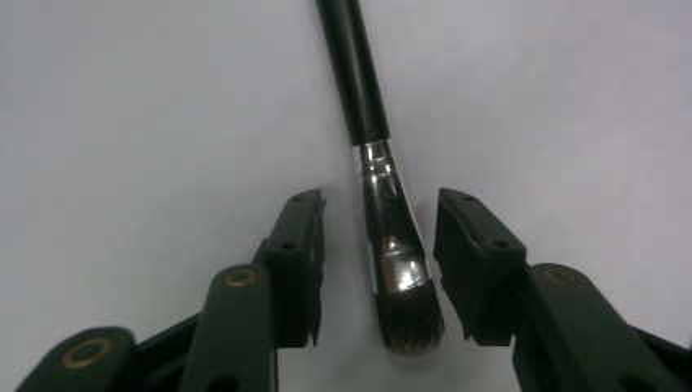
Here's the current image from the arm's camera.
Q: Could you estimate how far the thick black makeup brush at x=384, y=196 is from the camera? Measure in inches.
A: Maybe 3 inches.
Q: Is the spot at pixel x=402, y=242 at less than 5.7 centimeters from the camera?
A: no
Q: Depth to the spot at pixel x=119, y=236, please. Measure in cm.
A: The spot at pixel x=119, y=236 sits about 10 centimeters away.
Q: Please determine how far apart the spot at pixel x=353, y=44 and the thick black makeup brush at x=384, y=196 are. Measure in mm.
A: ~39 millimeters
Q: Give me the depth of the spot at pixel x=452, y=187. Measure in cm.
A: Approximately 12 centimeters.
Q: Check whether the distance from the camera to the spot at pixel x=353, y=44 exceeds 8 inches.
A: no
